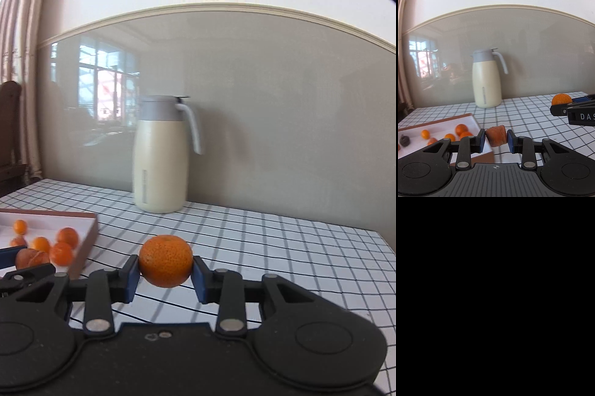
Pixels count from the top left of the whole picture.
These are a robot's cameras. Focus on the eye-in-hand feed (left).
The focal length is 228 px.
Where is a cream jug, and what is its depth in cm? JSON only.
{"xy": [159, 158], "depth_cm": 49.8}
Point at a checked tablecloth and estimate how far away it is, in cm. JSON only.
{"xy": [278, 244], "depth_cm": 42.5}
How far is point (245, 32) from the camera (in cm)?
43.5
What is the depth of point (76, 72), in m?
0.642
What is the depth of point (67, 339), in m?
0.047
